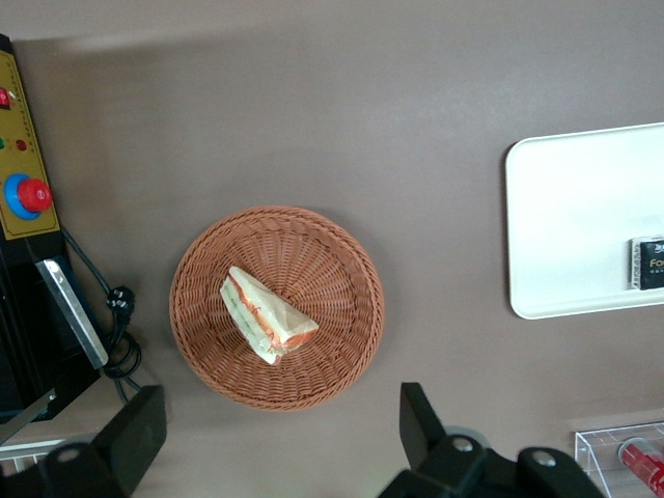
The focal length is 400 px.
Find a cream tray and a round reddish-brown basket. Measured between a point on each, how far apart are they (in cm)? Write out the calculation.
Cream tray: at (581, 218), depth: about 58.3 cm
Round reddish-brown basket: at (312, 250), depth: about 57.3 cm
Difference across the image: about 39.4 cm
Depth difference = 58.3 - 57.3 = 1.0 cm
Total distance = sqrt(difference across the image^2 + depth difference^2) = sqrt(39.4^2 + 1.0^2) = 39.4 cm
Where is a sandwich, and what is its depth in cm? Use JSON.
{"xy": [265, 316], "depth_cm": 50.0}
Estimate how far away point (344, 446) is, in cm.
64.8
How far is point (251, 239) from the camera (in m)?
0.567
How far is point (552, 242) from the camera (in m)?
0.589
